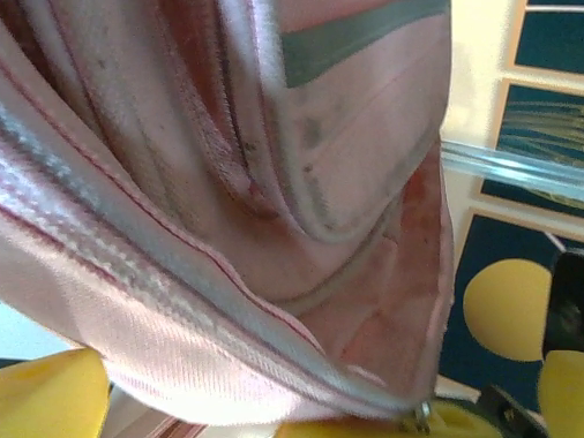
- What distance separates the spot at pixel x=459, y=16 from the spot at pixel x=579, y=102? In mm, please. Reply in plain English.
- ~228 millimetres
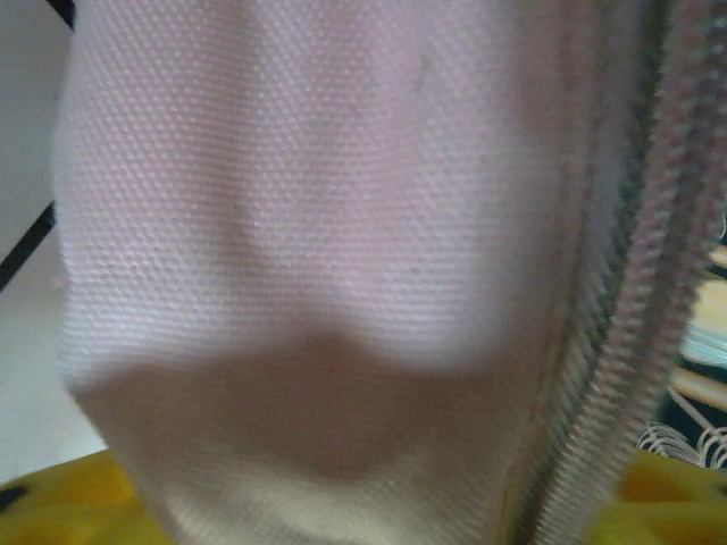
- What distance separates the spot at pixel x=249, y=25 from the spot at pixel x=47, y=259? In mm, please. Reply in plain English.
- ~74 millimetres
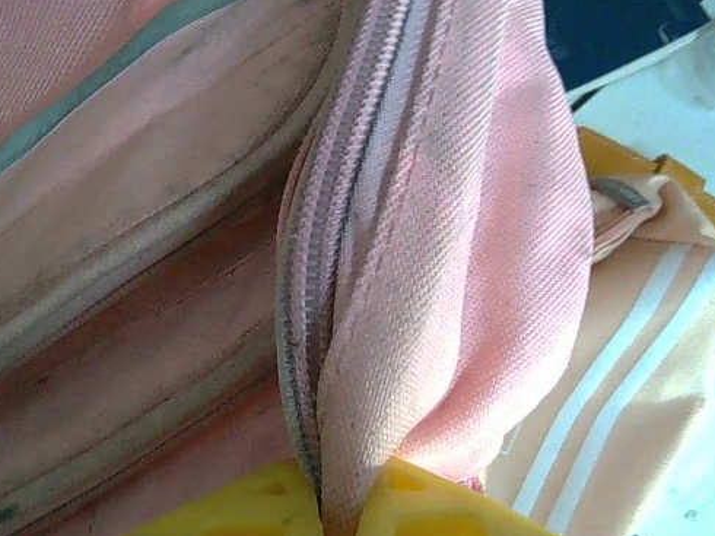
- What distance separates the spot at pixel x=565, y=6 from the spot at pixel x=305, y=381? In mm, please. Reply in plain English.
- ~275 millimetres
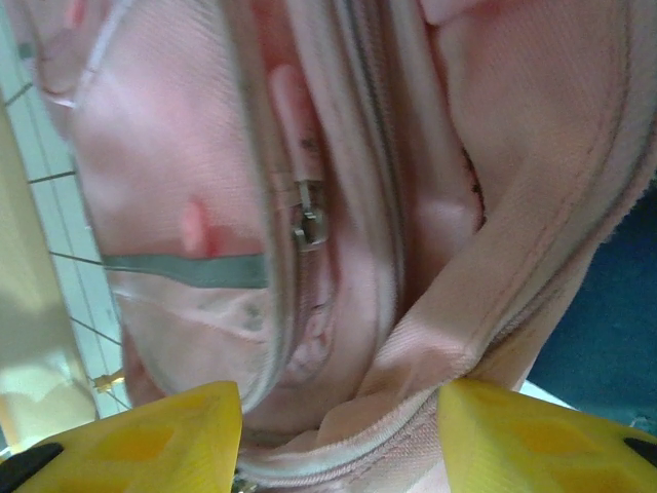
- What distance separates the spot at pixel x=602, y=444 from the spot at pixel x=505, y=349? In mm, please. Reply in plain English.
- ~26 millimetres
